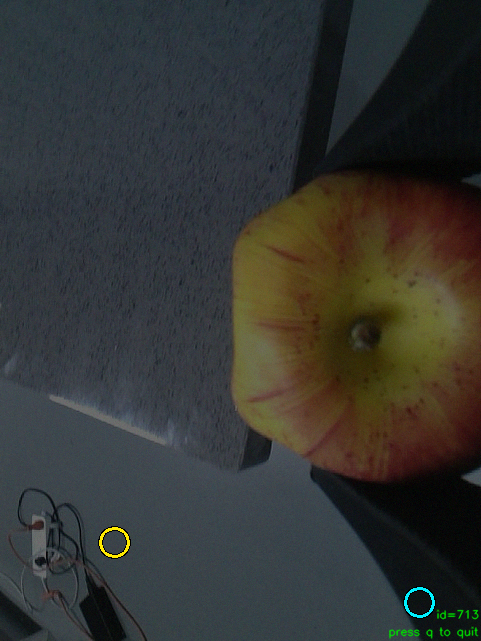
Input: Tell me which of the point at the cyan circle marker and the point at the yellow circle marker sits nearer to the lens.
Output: the point at the cyan circle marker
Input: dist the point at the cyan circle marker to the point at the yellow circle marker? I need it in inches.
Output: approximately 68.5 inches
